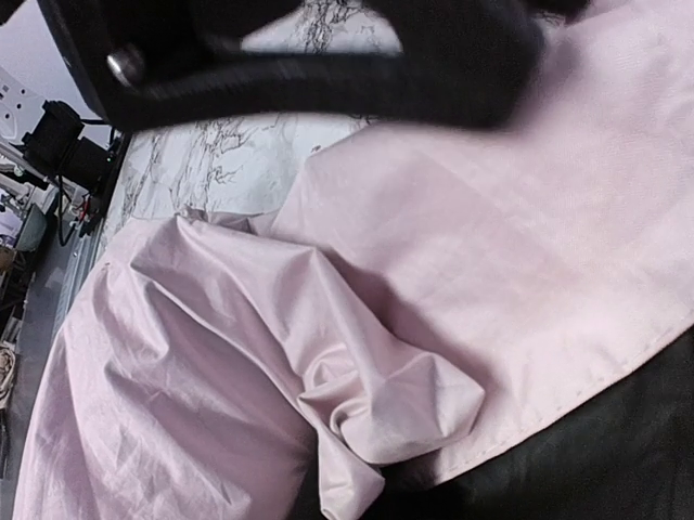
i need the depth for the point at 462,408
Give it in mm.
63
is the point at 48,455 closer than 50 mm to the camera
No.
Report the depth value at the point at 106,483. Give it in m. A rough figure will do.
0.07
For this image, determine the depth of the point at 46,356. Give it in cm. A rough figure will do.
35
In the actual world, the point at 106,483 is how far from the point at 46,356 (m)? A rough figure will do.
0.41
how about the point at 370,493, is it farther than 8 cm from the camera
No.
